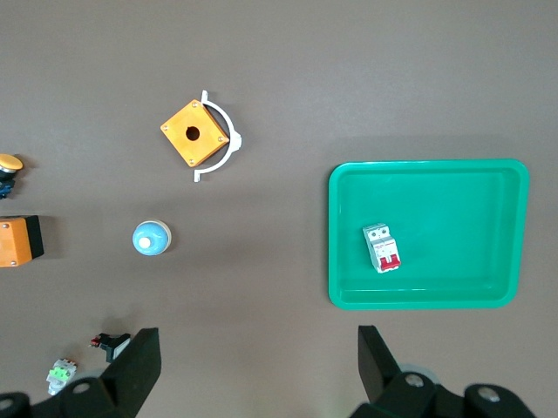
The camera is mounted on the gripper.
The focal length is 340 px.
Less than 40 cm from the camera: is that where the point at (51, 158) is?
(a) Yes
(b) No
(b) No
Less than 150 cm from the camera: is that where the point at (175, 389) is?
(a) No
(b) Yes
(b) Yes
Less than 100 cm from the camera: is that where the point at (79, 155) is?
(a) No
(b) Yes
(b) Yes
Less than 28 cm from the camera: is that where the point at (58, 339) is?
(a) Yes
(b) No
(b) No
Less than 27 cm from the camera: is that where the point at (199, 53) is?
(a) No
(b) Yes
(a) No
